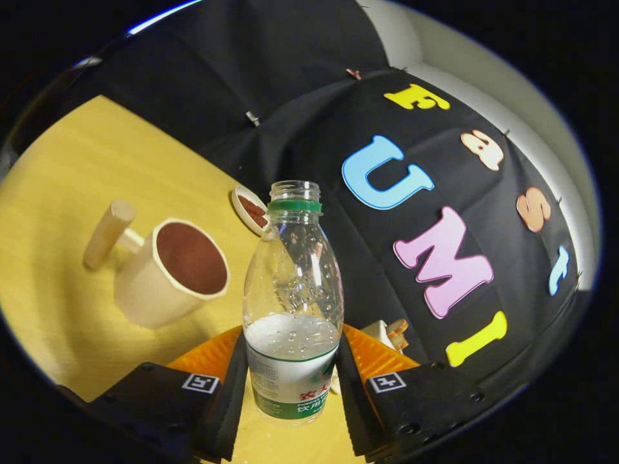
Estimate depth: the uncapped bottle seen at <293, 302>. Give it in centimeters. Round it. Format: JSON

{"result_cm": 10}

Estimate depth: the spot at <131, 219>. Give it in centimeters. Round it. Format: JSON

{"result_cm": 11}

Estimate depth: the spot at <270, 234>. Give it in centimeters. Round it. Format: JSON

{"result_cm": 11}

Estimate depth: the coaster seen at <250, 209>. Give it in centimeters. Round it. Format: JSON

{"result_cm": 61}

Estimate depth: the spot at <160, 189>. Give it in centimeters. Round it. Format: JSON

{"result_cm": 33}

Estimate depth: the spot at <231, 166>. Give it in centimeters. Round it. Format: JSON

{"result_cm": 105}

